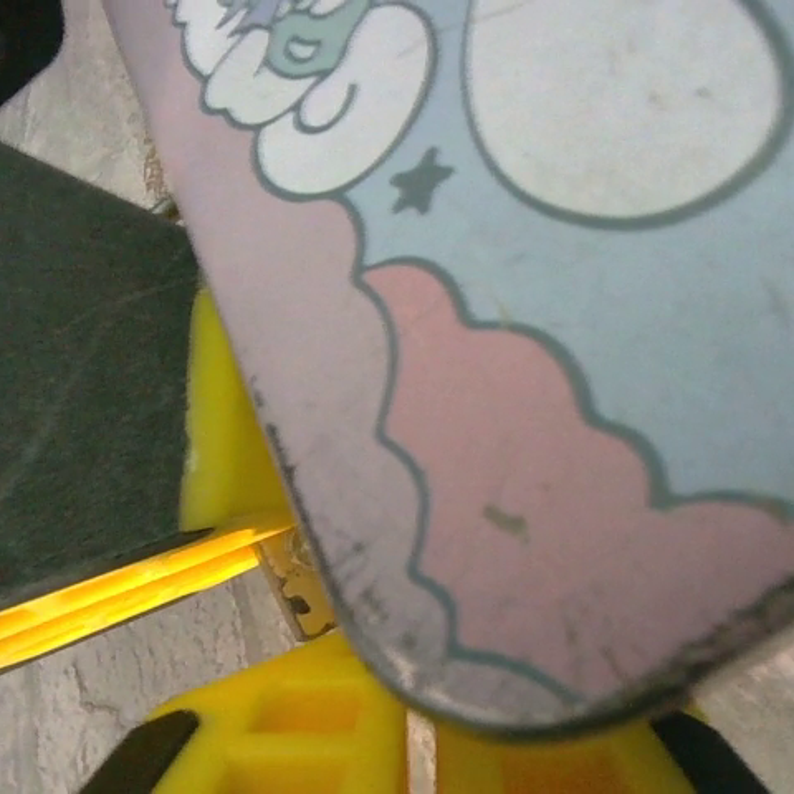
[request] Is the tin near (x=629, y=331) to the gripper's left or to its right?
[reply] right
